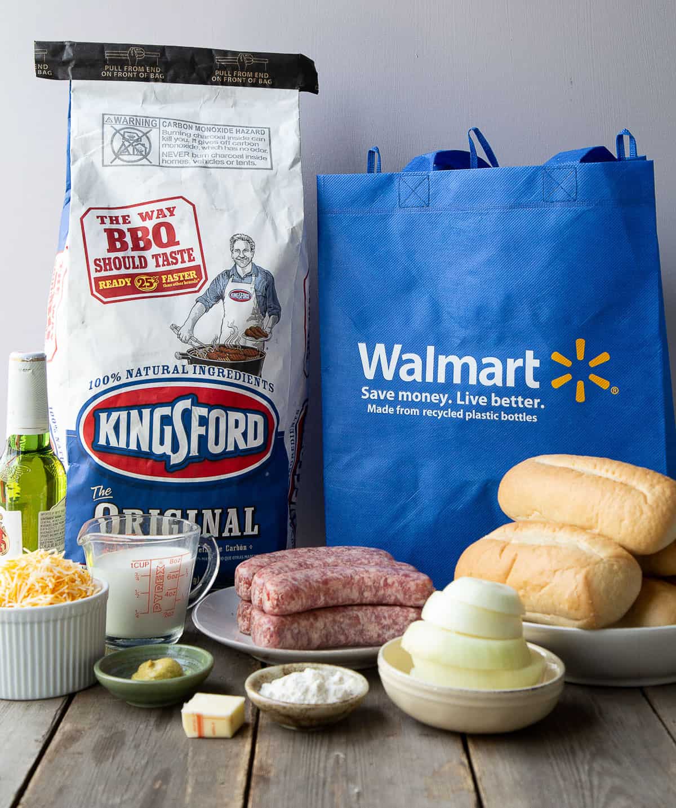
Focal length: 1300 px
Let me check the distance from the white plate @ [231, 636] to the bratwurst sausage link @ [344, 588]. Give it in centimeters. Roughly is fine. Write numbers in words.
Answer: ten centimetres
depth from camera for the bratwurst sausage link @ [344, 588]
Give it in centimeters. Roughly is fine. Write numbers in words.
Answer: ninety-nine centimetres
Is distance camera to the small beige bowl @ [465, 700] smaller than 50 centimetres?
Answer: no
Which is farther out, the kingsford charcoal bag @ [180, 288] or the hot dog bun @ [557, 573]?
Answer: the kingsford charcoal bag
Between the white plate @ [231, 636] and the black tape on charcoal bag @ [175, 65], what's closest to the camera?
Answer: the white plate
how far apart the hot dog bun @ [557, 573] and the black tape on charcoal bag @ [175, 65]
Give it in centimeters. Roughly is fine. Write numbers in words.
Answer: sixty centimetres
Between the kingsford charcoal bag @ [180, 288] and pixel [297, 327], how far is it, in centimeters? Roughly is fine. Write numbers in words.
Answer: twelve centimetres
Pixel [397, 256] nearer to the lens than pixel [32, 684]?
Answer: no
